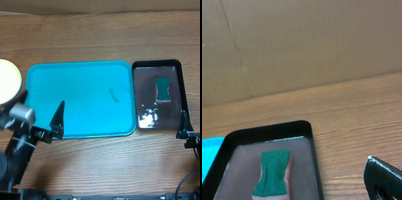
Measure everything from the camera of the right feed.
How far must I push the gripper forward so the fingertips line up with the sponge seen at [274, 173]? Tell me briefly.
The axial distance from the jaws to the sponge seen at [274, 173] is 14.0 centimetres.
